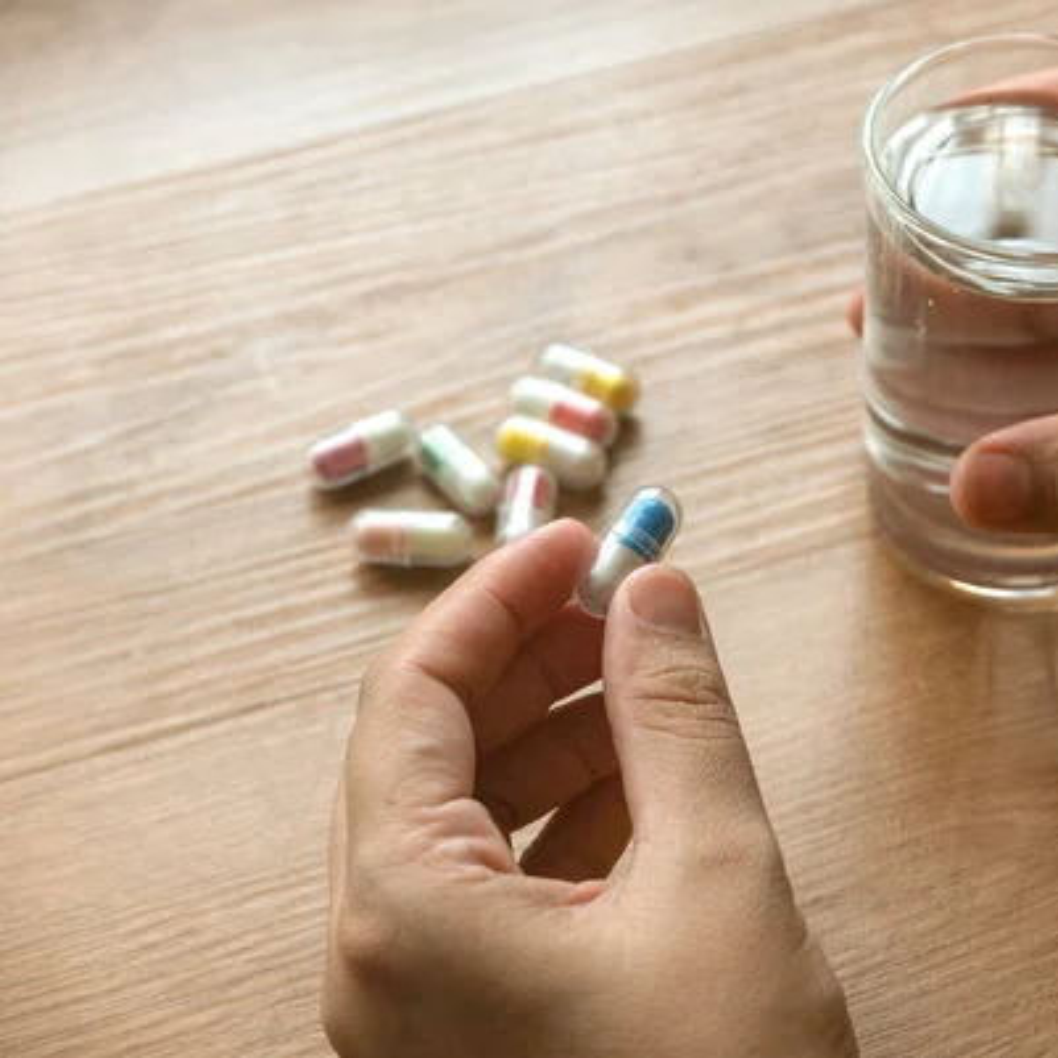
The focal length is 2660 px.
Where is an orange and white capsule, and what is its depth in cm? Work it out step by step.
Position in the image: (412, 539)
Edges: (352, 534), (470, 542)
Apparent size = √((470 − 352)² + (542 − 534)²) = 118 px
Real size ≈ 2.1 cm
Distance from the camera = focal length × real size / apparent size = 2660 × 2.1 / 118 = 47.3 cm
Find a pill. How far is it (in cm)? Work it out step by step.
Position in the image: (629, 544)
Edges: (584, 608), (668, 492)
Apparent size = √((668 − 584)² + (608 − 492)²) = 143 px
Real size ≈ 2.2 cm
Distance from the camera = focal length × real size / apparent size = 2660 × 2.2 / 143 = 40.9 cm
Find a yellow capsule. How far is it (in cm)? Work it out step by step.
Position in the image: (552, 452)
Edges: (502, 428), (602, 473)
Apparent size = √((602 − 502)² + (473 − 428)²) = 110 px
Real size ≈ 2.0 cm
Distance from the camera = focal length × real size / apparent size = 2660 × 2.0 / 110 = 48.4 cm
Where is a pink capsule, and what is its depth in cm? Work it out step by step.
Position in the image: (565, 410)
Edges: (513, 386), (618, 431)
Apparent size = √((618 − 513)² + (431 − 386)²) = 114 px
Real size ≈ 2.1 cm
Distance from the camera = focal length × real size / apparent size = 2660 × 2.1 / 114 = 49.0 cm
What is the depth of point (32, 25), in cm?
55.8
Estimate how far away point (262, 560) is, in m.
0.471
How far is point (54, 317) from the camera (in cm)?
50.5
